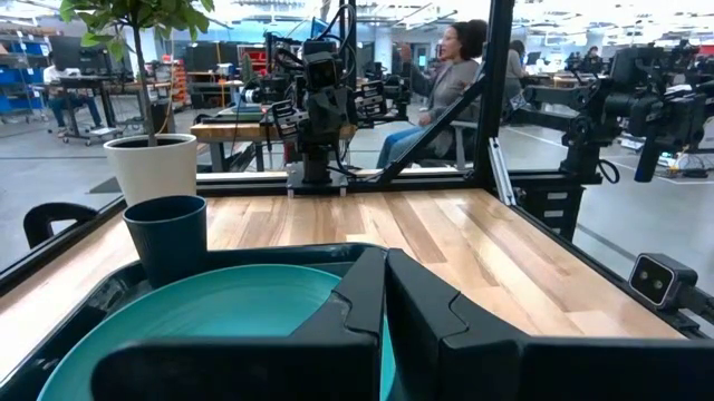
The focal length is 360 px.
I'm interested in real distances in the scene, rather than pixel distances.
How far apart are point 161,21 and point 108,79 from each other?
16.907 ft

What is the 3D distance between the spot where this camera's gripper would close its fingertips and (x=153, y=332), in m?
0.304

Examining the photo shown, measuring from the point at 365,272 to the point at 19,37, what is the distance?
671.2 centimetres

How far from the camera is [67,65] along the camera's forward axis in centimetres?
451.4

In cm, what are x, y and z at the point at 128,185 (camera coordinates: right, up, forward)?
(-34.9, 2.8, 54.2)

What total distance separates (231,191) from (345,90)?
319 mm

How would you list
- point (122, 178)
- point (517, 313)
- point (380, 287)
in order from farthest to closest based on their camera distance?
point (122, 178) > point (517, 313) > point (380, 287)

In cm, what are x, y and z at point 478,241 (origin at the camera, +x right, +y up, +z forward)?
(18.0, -5.7, 55.0)

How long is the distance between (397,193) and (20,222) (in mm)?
3128

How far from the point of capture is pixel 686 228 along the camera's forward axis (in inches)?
103.00

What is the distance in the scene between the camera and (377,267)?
89 millimetres

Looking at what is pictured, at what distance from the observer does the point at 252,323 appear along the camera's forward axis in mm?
359

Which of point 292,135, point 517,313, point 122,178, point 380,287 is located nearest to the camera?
point 380,287

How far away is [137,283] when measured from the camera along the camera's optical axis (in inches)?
16.72

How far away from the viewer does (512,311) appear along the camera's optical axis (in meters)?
0.390

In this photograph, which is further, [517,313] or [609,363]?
[517,313]

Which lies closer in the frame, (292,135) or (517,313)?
(517,313)

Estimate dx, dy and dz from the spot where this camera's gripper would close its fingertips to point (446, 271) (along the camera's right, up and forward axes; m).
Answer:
(0.103, -0.068, 0.357)

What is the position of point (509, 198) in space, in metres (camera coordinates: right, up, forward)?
(0.291, 0.010, 0.701)

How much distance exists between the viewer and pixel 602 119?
2.463 feet

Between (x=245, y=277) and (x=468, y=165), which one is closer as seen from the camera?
(x=245, y=277)

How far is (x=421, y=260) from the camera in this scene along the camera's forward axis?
49.5 cm

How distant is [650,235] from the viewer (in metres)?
2.520

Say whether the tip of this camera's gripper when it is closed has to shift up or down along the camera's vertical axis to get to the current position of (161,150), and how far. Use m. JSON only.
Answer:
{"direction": "up", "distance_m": 0.097}

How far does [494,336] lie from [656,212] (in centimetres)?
372.6

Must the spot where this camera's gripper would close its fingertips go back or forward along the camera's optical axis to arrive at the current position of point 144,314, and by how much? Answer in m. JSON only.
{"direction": "forward", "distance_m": 0.215}

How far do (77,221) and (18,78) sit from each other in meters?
6.118
